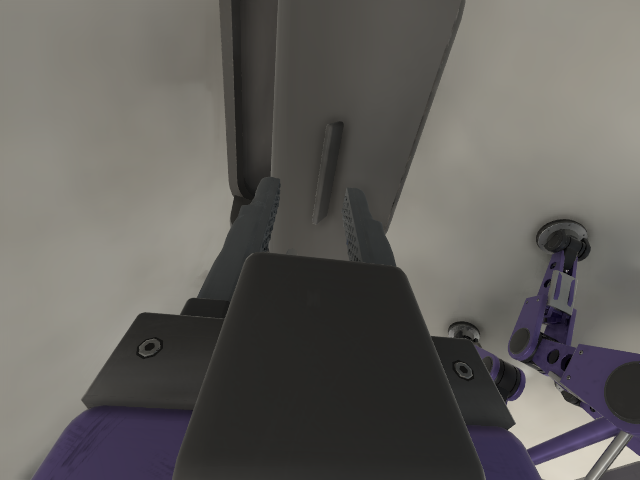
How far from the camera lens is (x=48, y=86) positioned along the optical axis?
0.27 metres

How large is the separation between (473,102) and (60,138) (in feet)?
2.33

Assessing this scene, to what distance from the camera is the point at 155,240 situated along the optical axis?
50.5 centimetres

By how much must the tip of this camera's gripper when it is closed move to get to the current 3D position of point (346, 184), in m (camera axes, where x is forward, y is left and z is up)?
(0.037, -0.025, 0.014)

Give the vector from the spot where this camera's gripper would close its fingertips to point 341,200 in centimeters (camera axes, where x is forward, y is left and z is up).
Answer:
(4.6, -2.2, 0.3)

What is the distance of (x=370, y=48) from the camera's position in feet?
0.51

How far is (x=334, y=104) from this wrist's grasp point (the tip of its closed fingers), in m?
0.07

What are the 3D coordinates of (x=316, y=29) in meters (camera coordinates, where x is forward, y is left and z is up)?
(0.168, 0.002, 0.131)

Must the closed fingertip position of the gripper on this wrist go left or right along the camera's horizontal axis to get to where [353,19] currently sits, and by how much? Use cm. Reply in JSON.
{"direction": "right", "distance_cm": 2.4}

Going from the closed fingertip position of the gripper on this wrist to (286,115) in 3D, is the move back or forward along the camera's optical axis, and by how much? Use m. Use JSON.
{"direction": "forward", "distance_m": 0.048}

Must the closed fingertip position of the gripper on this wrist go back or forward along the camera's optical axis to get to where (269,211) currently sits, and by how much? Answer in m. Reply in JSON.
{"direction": "back", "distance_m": 0.040}

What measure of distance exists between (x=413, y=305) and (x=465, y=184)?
28.86 inches

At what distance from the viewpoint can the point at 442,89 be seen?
59.3 cm

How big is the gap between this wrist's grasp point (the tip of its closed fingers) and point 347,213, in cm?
3.0

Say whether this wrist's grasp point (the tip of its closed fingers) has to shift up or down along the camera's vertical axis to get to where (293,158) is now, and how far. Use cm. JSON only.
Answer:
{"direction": "up", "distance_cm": 3.9}

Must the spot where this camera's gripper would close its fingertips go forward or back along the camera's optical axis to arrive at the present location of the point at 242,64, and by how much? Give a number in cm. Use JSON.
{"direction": "forward", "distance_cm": 19.1}

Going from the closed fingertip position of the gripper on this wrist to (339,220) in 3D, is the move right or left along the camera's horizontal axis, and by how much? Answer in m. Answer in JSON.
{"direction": "right", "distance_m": 0.021}

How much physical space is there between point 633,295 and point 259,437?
101.2 cm

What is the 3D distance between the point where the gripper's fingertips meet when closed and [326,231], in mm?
70

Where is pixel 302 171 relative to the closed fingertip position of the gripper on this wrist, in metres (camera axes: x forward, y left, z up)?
(0.053, 0.009, 0.028)
